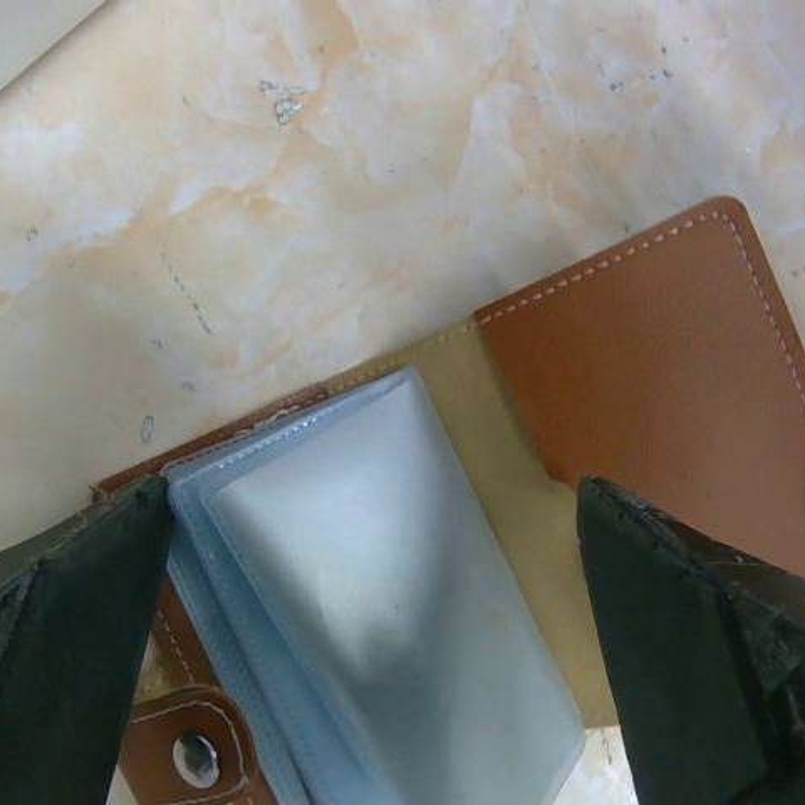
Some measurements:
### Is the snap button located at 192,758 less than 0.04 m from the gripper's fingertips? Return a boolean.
False

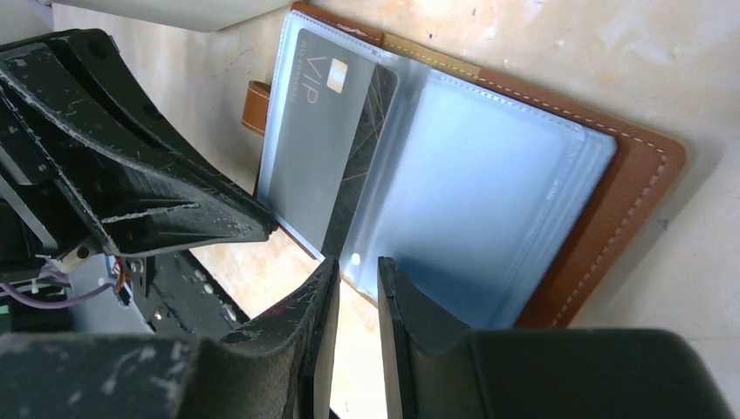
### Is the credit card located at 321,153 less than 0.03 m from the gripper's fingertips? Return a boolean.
False

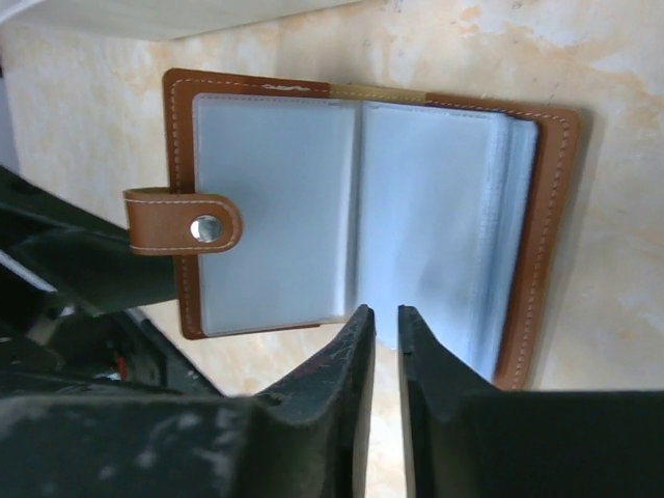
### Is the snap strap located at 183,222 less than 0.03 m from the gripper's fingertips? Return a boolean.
False

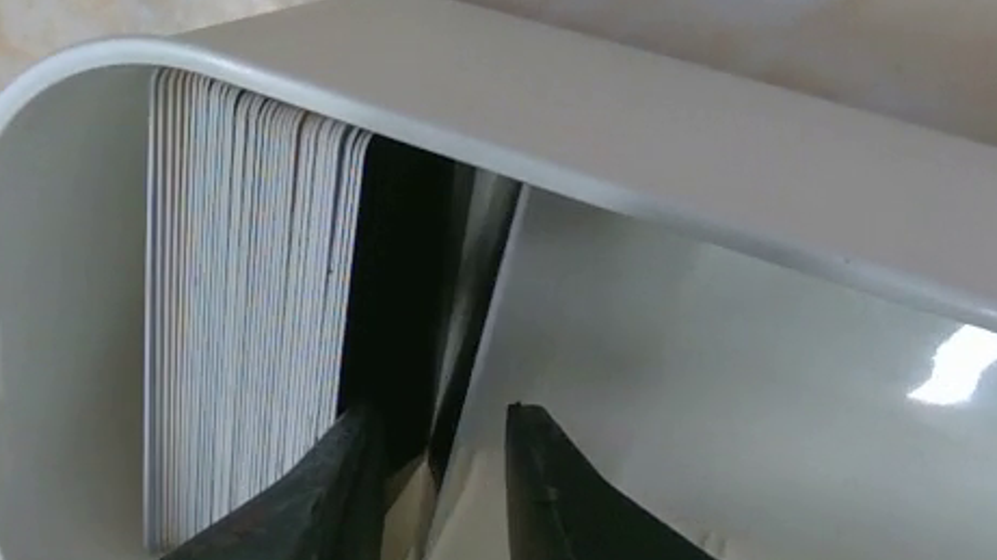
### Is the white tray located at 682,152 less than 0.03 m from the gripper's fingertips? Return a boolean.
False

